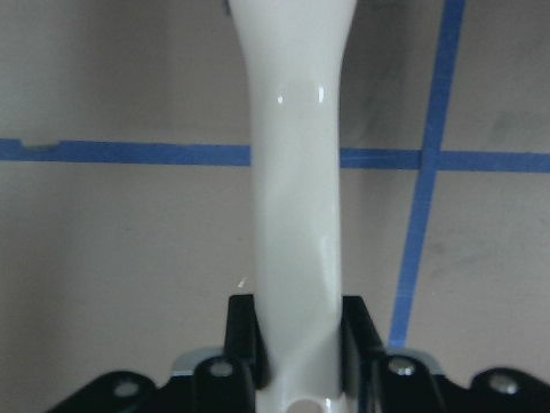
**Question:** Estimate depth: point (281,396). I need it in cm. Just the number.
**Answer:** 13.9

**Question:** Estimate depth: point (360,302). I need it in cm. Just the number.
**Answer:** 15.2

**Question:** Estimate depth: point (318,224). I need it in cm. Just the number.
**Answer:** 13.7

**Question:** Estimate depth: point (369,328). I need it in cm. Just the number.
**Answer:** 13.7

**Question:** Estimate depth: point (89,222). I need it in cm. Just the number.
**Answer:** 25.0

**Question:** Estimate depth: point (217,31). I need it in cm. Just the number.
**Answer:** 22.8

